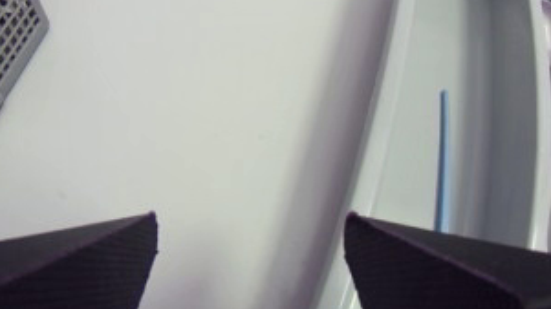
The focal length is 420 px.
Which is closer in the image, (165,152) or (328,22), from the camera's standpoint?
(165,152)

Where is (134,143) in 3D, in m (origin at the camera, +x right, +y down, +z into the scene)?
(-0.073, -0.005, 0.208)

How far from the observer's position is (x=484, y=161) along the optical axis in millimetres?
215

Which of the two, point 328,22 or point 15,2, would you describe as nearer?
point 15,2

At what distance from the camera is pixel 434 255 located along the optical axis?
71mm

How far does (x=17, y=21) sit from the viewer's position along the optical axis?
0.20 meters

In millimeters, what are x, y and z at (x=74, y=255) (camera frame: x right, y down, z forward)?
(-35, 18, 66)

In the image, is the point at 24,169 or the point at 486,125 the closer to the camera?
the point at 24,169

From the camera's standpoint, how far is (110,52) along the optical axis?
0.757ft

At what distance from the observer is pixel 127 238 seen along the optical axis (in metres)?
0.09

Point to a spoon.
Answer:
[548,24]

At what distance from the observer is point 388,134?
0.544 feet

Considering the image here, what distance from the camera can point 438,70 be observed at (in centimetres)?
24.3

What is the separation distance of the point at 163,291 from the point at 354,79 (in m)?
0.15

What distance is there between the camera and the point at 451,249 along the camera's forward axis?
71mm

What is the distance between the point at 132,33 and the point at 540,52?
240 mm

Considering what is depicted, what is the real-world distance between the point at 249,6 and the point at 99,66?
10.2 cm

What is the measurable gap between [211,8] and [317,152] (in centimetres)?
11.7
